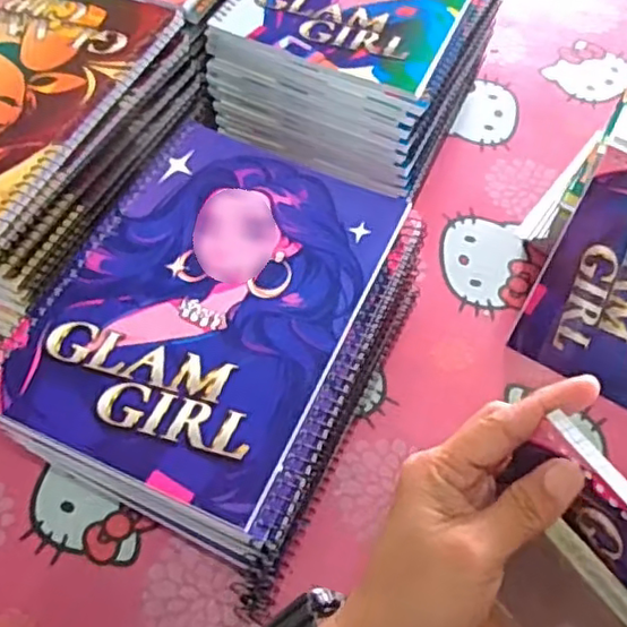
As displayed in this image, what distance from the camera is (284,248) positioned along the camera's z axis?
38.2 cm

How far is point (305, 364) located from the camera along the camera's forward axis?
0.344 m

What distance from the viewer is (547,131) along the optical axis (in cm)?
56.6

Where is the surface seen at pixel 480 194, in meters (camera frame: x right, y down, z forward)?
(0.132, -0.095, 0.530)

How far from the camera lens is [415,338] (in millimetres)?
465

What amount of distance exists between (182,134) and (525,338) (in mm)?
253

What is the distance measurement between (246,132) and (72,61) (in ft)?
0.439

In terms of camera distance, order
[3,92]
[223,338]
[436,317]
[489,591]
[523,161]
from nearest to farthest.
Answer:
[489,591], [223,338], [3,92], [436,317], [523,161]

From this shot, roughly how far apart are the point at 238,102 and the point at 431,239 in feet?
0.564

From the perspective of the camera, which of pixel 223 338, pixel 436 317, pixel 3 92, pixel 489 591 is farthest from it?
pixel 436 317

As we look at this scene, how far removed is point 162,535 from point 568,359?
0.886ft

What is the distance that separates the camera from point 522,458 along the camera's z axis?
29.8 cm

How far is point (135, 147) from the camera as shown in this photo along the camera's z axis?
0.456m

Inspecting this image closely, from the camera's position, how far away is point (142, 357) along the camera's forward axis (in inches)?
13.66

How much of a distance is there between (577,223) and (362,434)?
18.5 centimetres

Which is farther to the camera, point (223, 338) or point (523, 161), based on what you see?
point (523, 161)

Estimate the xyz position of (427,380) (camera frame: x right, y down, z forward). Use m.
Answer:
(0.075, 0.042, 0.452)

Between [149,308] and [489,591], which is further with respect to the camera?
[149,308]

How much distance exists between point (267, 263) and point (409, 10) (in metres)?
0.216

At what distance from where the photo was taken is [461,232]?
510 millimetres

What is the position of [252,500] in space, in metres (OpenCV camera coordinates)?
(-0.025, 0.080, 0.313)

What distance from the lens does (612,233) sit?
41.0 centimetres

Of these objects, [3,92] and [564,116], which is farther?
[564,116]
